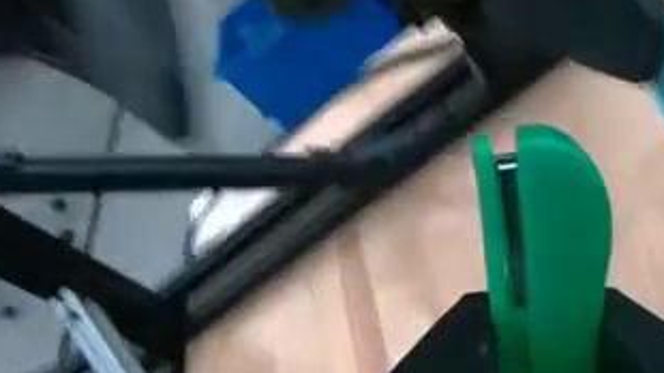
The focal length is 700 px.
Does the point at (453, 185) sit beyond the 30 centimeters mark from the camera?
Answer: yes
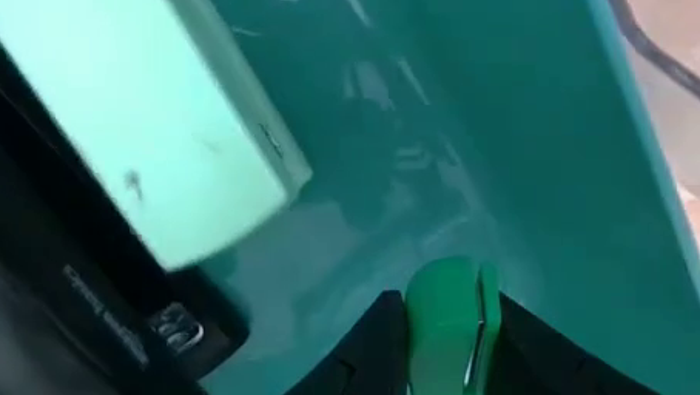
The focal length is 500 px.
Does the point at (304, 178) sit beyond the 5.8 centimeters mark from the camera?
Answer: yes
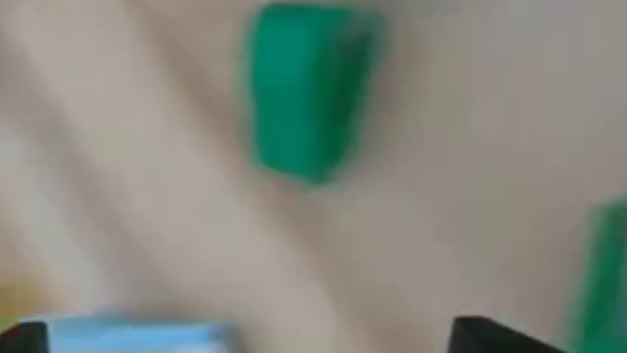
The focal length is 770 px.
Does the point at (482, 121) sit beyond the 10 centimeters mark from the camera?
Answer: yes
